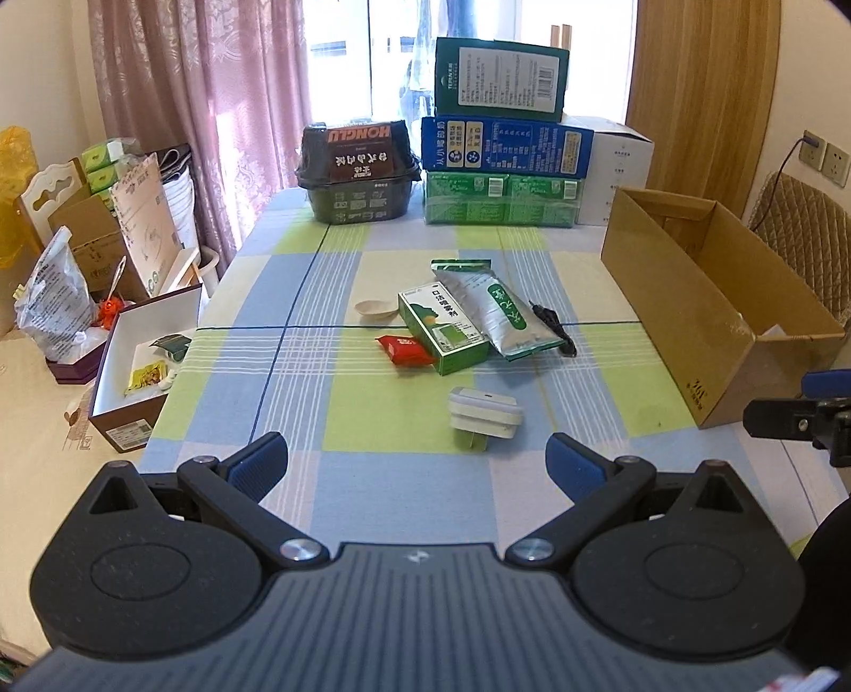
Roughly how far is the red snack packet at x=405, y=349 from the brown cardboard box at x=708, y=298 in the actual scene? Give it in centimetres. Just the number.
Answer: 32.0
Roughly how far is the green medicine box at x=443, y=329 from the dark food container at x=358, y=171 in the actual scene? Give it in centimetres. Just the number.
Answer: 32.1
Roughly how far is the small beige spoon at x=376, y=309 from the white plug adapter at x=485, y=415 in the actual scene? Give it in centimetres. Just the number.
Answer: 21.2
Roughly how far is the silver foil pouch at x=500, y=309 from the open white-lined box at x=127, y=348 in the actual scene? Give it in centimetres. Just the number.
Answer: 84.4
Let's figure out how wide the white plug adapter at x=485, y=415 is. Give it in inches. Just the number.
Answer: 1.3
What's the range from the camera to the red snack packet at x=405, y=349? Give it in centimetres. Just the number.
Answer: 40.3
